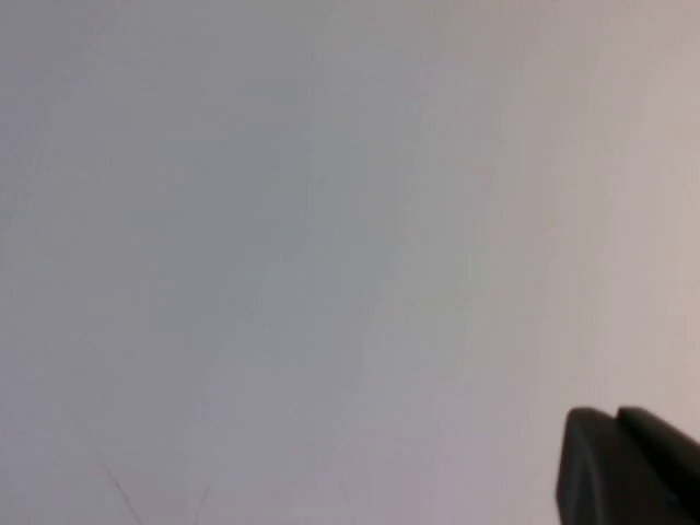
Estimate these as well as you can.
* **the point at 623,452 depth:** 10cm
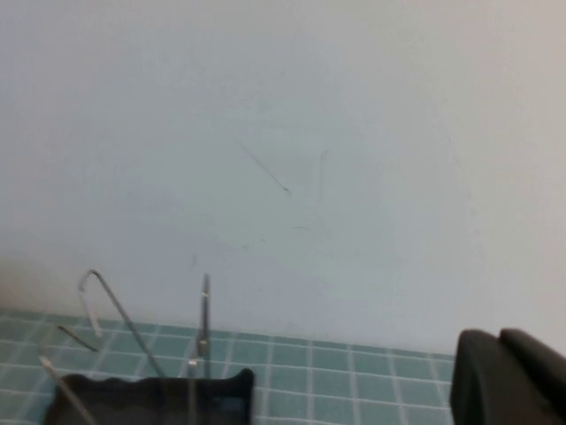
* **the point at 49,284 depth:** 67cm
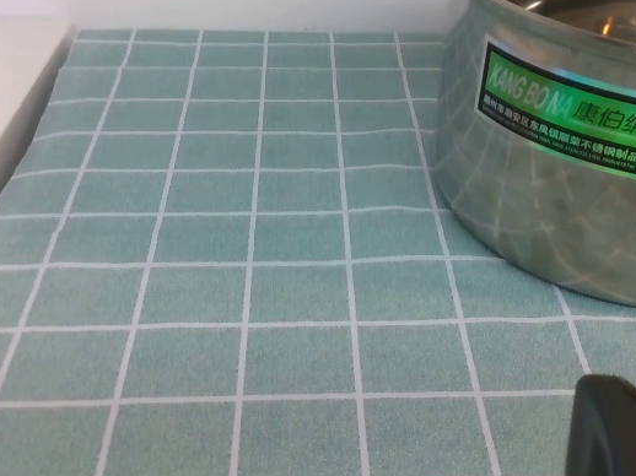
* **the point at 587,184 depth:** 31cm
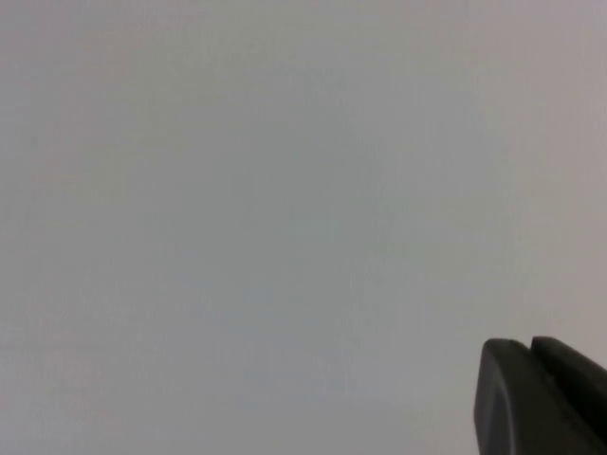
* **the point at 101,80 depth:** 43cm
